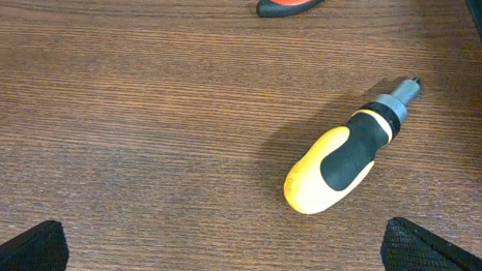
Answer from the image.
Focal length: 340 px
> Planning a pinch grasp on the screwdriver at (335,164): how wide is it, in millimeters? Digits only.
24
